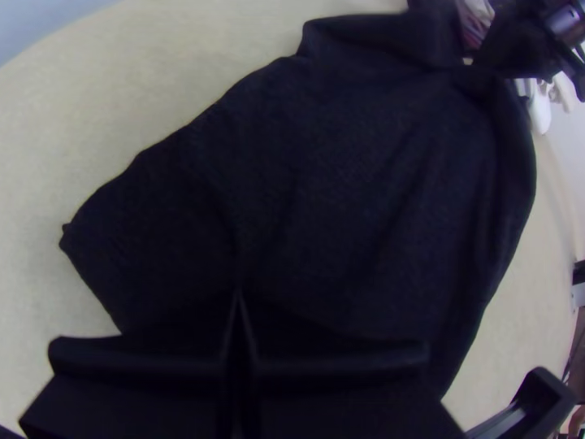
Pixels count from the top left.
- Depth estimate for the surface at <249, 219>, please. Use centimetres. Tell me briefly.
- Close to 11.1 cm.
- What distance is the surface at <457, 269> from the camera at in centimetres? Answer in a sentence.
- It's roughly 14.7 cm from the lens.
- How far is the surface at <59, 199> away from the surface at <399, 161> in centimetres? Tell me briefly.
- Straight line: 17.1 cm.
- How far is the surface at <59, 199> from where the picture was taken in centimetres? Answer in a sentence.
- It's 8.6 cm away.
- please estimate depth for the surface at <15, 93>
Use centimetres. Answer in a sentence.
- I'd estimate 8.3 cm.
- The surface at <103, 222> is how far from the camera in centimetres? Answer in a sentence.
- It's roughly 8.5 cm from the lens.
